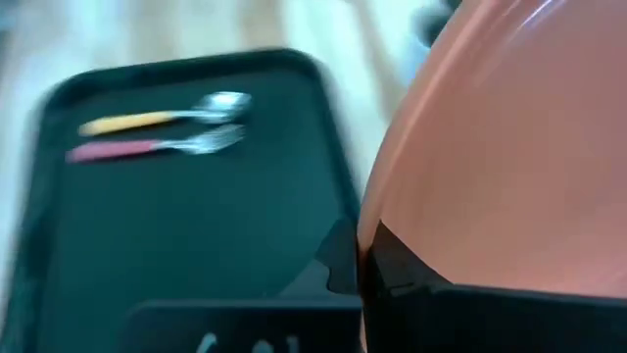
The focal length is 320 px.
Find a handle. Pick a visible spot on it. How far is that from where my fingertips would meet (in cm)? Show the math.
Where the fingertips would meet: at (347, 233), depth ≈ 10.9 cm
Handle: at (110, 124), depth ≈ 39.0 cm
Ahead = object depth − fingertip depth = 39.0 − 10.9 = 28.1 cm
Right of the fingertips ≈ -26.5 cm
Down from the fingertips ≈ -8.6 cm
Distance = √(ahead² + right² + down²) = √(28.1² + (-26.5)² + (-8.6)²) = 39.6 cm
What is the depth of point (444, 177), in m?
0.147
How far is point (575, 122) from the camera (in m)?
0.148
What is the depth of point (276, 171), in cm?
38.2
